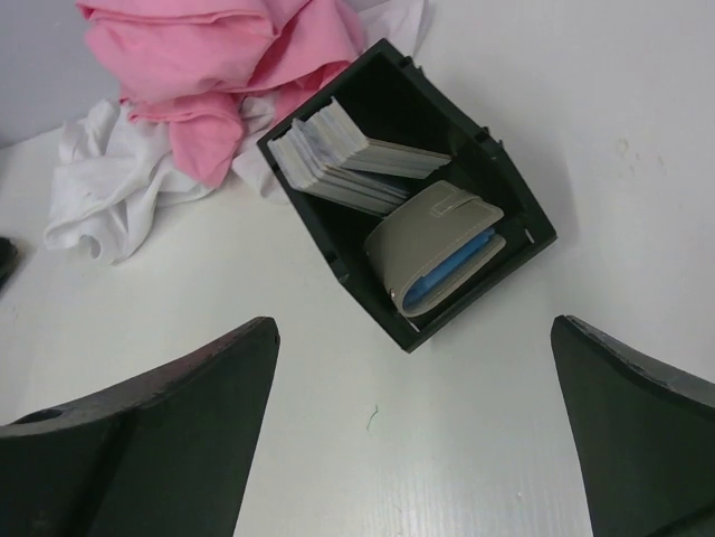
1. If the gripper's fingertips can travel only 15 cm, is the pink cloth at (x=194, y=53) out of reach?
yes
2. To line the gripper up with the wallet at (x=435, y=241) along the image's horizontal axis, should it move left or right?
right
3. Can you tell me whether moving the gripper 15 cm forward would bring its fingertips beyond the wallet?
yes
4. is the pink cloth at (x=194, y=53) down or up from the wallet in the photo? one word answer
up
